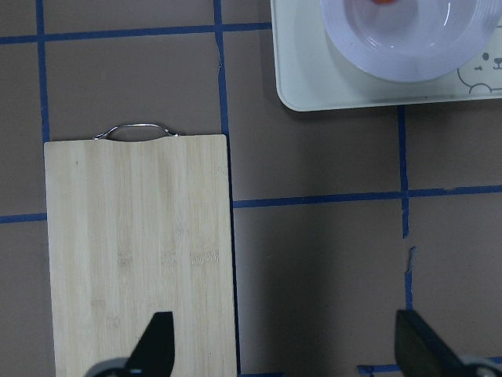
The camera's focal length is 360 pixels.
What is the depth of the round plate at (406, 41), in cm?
48.1
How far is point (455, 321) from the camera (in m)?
0.496
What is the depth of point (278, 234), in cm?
49.3
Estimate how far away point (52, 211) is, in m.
0.478
